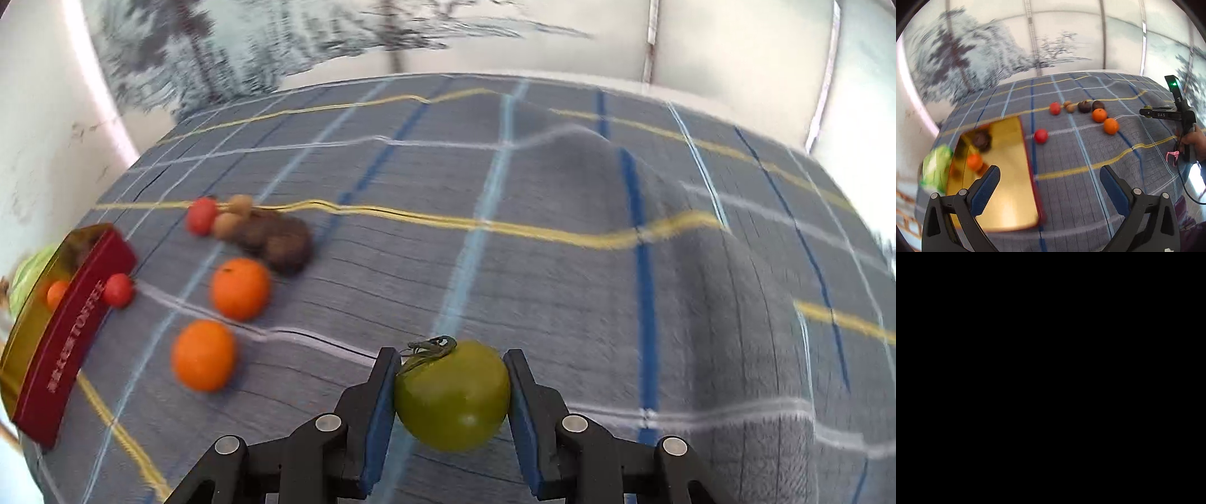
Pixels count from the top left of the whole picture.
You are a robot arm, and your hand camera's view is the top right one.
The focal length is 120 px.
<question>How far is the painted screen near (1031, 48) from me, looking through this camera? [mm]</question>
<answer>605 millimeters.</answer>
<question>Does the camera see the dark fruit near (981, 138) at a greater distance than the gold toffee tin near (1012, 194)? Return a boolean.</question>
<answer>True</answer>
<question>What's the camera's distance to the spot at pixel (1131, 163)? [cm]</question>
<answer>18.8 centimeters.</answer>
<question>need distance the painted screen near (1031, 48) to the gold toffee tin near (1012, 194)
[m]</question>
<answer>0.755 meters.</answer>
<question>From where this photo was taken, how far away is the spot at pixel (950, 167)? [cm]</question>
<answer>17.7 centimeters.</answer>
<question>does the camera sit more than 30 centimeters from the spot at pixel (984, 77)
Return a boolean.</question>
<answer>True</answer>
